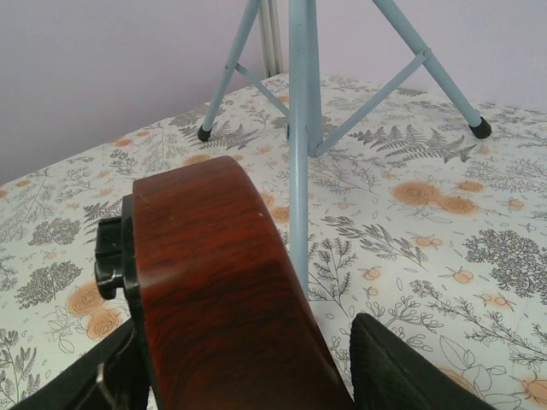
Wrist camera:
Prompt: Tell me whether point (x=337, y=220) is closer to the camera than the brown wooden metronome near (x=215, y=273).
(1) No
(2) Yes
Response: (1) No

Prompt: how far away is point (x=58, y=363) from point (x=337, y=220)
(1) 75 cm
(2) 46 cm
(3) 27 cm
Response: (3) 27 cm

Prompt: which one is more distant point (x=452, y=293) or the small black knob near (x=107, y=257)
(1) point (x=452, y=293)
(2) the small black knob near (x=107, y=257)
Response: (1) point (x=452, y=293)

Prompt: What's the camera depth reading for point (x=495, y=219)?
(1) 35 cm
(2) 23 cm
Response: (1) 35 cm

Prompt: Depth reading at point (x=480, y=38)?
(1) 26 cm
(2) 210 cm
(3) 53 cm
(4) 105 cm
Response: (3) 53 cm

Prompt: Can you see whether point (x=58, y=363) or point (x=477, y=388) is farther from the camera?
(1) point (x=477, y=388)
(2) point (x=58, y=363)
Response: (2) point (x=58, y=363)

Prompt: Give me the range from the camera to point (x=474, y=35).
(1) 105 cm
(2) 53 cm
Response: (2) 53 cm

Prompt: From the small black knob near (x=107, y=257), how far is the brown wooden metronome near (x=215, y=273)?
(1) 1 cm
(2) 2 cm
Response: (2) 2 cm

